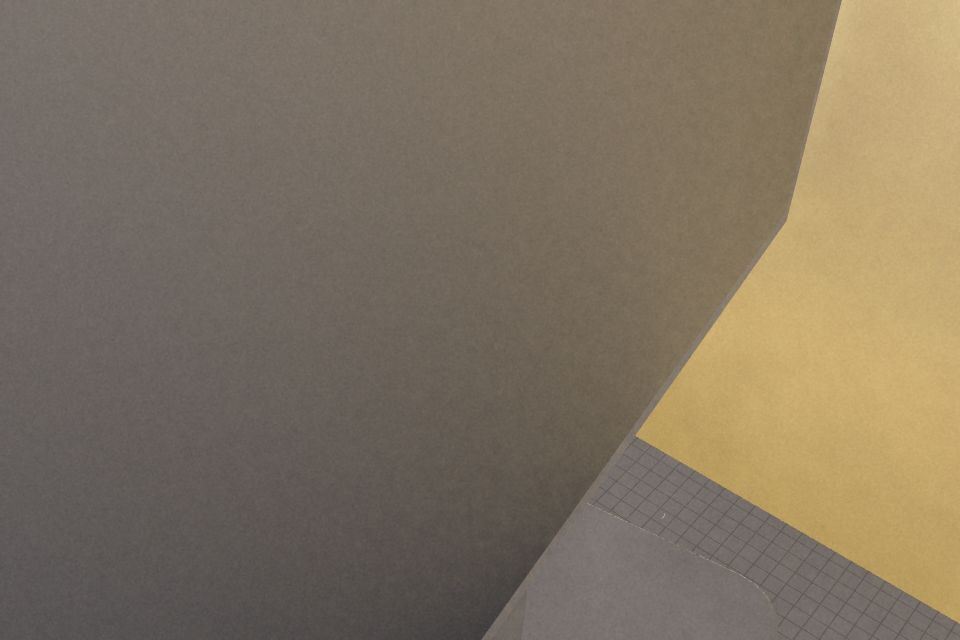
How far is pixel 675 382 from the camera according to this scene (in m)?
0.78

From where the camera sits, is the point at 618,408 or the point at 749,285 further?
the point at 749,285

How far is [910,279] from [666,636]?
0.758ft

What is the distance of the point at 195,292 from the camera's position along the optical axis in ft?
0.68

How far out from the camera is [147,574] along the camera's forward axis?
0.23 metres

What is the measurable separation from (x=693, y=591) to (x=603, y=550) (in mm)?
43

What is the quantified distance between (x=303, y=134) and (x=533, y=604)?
0.36 meters

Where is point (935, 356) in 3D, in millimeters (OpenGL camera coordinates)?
(234, -19, -644)

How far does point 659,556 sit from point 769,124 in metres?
0.20

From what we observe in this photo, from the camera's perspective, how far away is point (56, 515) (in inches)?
7.69

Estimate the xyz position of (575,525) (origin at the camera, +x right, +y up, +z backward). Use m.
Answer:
(0.043, -0.094, -0.570)

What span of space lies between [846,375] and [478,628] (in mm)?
340

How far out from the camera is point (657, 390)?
1.732ft

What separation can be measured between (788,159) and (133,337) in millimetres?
448

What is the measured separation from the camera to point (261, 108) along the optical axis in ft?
0.67

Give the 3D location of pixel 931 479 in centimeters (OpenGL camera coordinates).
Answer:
(24.7, -8.7, -68.6)

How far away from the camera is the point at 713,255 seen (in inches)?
20.71

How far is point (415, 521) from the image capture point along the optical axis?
0.33 m

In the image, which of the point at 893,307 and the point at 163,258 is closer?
the point at 163,258

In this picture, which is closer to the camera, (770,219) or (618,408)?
(618,408)

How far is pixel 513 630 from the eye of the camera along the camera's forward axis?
1.661ft

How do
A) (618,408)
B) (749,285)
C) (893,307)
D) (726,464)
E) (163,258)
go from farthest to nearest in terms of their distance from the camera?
(726,464) → (749,285) → (893,307) → (618,408) → (163,258)

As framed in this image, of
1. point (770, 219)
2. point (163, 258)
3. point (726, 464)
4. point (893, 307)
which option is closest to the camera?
point (163, 258)
